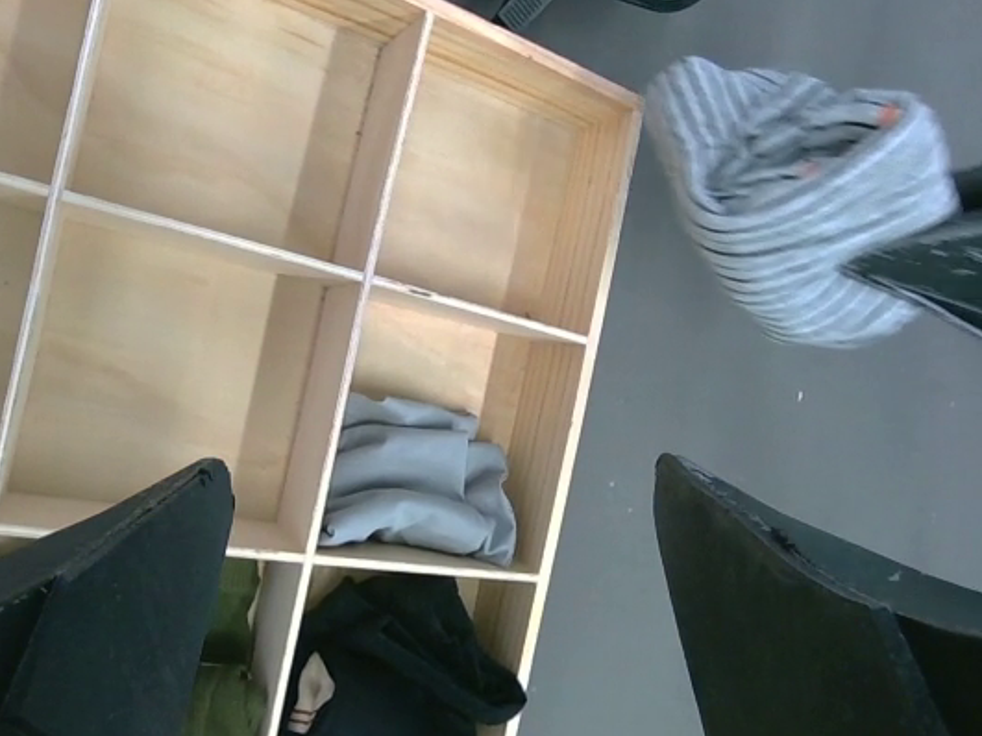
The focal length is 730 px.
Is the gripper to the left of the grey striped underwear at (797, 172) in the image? yes
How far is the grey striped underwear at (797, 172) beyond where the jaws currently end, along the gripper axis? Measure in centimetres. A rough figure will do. That'd be 12 centimetres.
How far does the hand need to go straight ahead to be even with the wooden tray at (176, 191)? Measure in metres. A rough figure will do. Approx. 0.16 metres.
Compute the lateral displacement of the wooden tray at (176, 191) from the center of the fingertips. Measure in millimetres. Estimate: 106 millimetres to the left.
